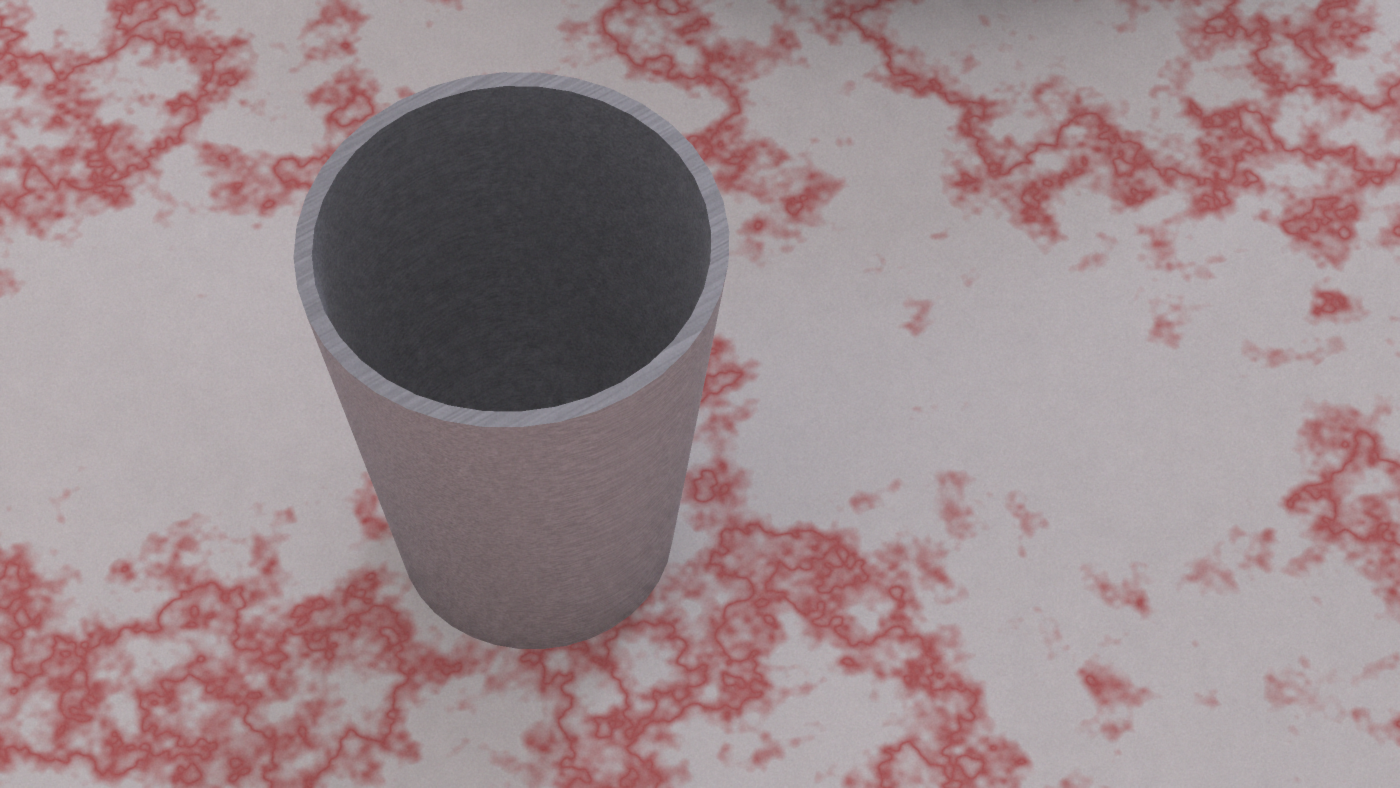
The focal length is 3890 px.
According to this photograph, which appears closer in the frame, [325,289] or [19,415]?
[325,289]

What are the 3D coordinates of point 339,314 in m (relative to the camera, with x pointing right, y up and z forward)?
(-0.061, 0.014, 0.662)

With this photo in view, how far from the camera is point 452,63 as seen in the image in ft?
2.559

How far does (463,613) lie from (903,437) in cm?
9.2

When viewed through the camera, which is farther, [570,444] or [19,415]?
[19,415]

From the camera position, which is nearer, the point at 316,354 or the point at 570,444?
the point at 570,444

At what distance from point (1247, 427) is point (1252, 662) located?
0.051 metres

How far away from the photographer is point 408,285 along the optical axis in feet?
2.254

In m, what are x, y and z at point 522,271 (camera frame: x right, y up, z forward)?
(-0.032, 0.022, 0.698)

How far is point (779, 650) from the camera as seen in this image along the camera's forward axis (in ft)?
2.314

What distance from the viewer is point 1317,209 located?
0.758 meters

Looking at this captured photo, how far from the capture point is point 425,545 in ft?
2.226

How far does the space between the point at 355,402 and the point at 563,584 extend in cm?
6.1

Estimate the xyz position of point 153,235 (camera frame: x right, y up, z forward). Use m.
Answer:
(-0.106, 0.031, 0.758)

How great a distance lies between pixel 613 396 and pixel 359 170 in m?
0.066

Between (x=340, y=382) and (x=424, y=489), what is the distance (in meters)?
0.025

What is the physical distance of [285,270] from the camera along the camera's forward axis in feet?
2.470

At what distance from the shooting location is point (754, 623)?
709 mm

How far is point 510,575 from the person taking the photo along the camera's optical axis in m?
0.677

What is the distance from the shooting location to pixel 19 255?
755 millimetres

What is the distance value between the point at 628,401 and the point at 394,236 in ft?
0.227
